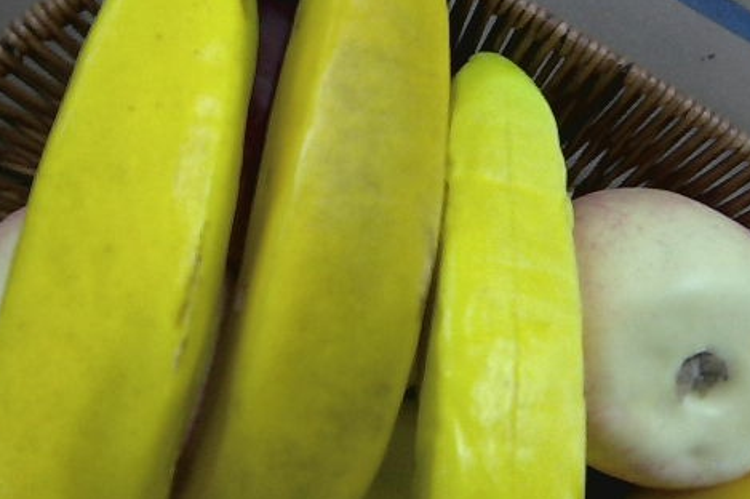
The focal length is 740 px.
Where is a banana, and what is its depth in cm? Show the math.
Location: (98, 359)
Edge pixels: (26, 222), (222, 274)
Apparent size = √((222 - 26)² + (274 - 222)²) = 203 px
Real size ≈ 3.7 cm
Depth = focal length × real size / apparent size = 740 × 3.7 / 203 = 13.5 cm
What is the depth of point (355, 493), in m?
0.150
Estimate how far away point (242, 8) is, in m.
0.163
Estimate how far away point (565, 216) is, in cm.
17.1
